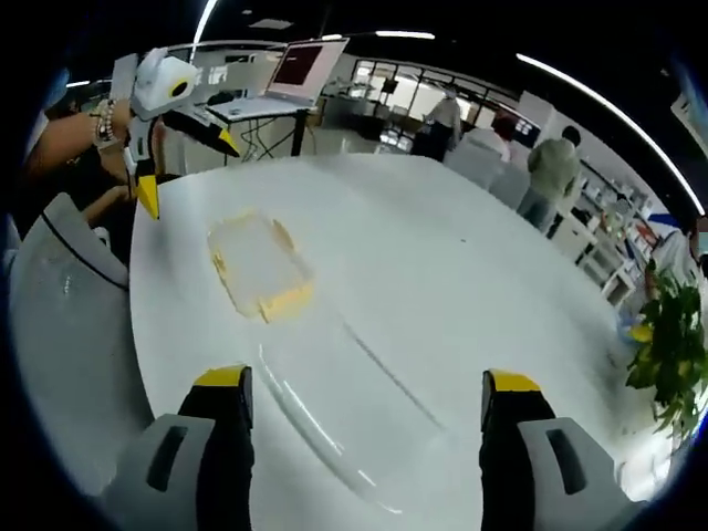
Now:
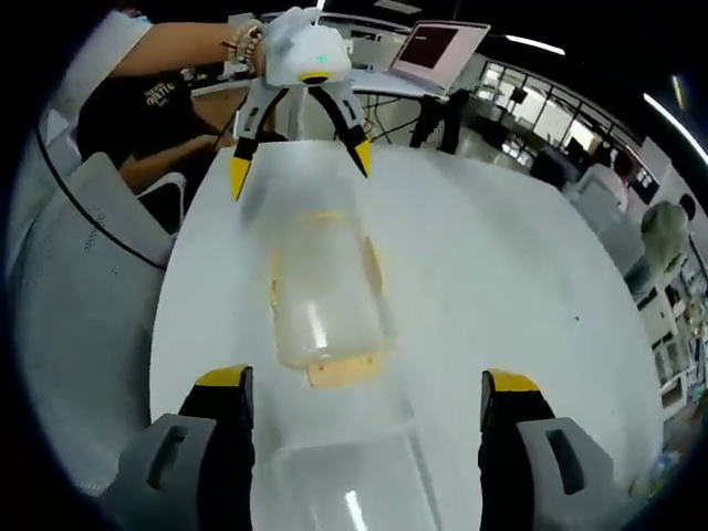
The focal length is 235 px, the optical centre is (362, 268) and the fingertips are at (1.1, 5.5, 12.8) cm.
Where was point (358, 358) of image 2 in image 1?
[292, 290]
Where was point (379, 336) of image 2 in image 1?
[303, 276]
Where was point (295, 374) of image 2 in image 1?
[253, 319]
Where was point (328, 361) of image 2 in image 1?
[273, 298]
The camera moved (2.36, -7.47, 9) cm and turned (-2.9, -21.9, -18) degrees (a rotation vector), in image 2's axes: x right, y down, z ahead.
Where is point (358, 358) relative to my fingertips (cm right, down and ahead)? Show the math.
Same point in image 1: (292, 290)
Lens distortion: small
Without the rotation = (292, 290) rotated by (2.9, 21.9, 18) degrees = (381, 269)
Parallax in y = 269 - 358 = -89 px
Pixels from centre = 269 - 268 = 1 px
Depth = (focal length * move down - pixels from centre * move ahead) / parallax = (235 * (-7.47) - 1 * 9) / (-89) = (-1755.45 - 9) / (-89) = -1764.45 / (-89) = 19.8 cm
Right of the camera ≈ -0.4 cm
Down from the camera ≈ 8.0 cm
From the fingertips = (right, down, depth) - fingertips = (-0.4, 8.0, 19.8) - (1.1, 5.5, 12.8) = (-1.5, 2.5, 7.0) cm
Between the fingers? no
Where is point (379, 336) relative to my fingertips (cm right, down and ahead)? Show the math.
Same point in image 1: (303, 276)
Lens distortion: small
Without the rotation = (303, 276) rotated by (2.9, 21.9, 18) degrees = (395, 260)
Parallax in y = 260 - 336 = -76 px
Pixels from centre = 260 - 268 = -8 px
Depth = (focal length * move down - pixels from centre * move ahead) / parallax = (235 * (-7.47) - (-8) * 9) / (-76) = (-1755.45 - (-72)) / (-76) = -1683.45 / (-76) = 22.2 cm
Right of the camera ≈ 1.7 cm
Down from the camera ≈ 6.6 cm
From the fingertips = (right, down, depth) - fingertips = (1.7, 6.6, 22.2) - (1.1, 5.5, 12.8) = (0.6, 1.1, 9.4) cm
Between the fingers? no
